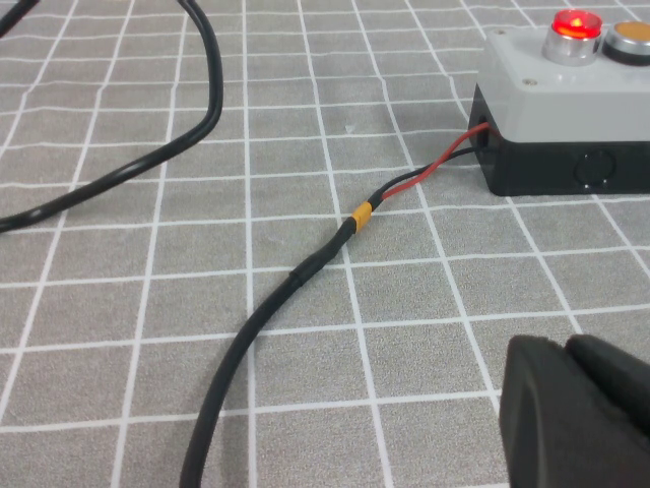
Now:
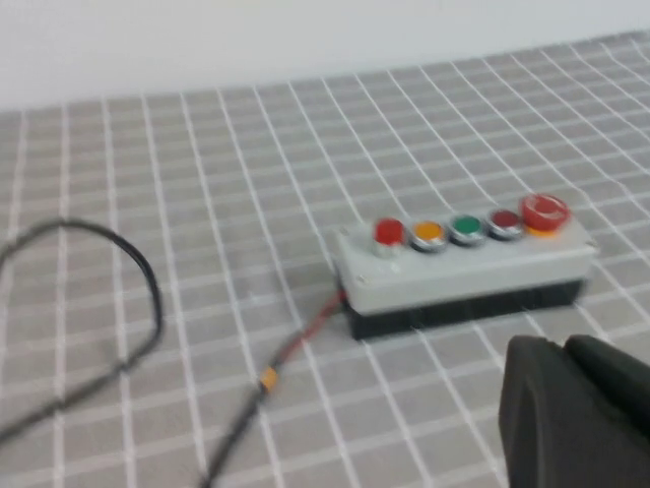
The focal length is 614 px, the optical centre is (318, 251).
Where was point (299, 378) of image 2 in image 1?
[405, 226]
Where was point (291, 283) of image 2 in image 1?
[405, 124]
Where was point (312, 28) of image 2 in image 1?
out of view
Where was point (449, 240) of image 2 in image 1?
out of view
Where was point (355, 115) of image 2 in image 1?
out of view
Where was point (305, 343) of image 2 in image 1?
[418, 186]
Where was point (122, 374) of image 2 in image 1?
[158, 188]
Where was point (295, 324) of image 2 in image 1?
[405, 167]
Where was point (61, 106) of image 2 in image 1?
out of view
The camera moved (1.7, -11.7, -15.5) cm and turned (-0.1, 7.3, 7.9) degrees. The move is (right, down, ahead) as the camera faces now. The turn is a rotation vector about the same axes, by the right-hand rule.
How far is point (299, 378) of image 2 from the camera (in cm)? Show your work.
Match in image 1: (405, 226)
Lens distortion: small
With the camera's turn undone = (405, 226) rotated by (0.1, -7.3, -7.9) degrees = (322, 219)
Disparity in y = 219 - 378 = -159 px
Pixels from centre = 219 - 251 = -32 px
Depth = (focal length * move down - pixels from centre * move ahead) / disparity = (614 * (-11.7) - (-32) * (-15.5)) / (-159) = (-7183.8 - 496) / (-159) = -7679.8 / (-159) = 48.3 cm
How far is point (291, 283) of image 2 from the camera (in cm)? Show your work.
Match in image 1: (405, 124)
Lens distortion: small
With the camera's turn undone = (405, 124) rotated by (0.1, -7.3, -7.9) degrees = (308, 119)
Disparity in y = 119 - 283 = -164 px
Pixels from centre = 119 - 251 = -132 px
Depth = (focal length * move down - pixels from centre * move ahead) / disparity = (614 * (-11.7) - (-132) * (-15.5)) / (-164) = (-7183.8 - 2046) / (-164) = -9229.8 / (-164) = 56.3 cm
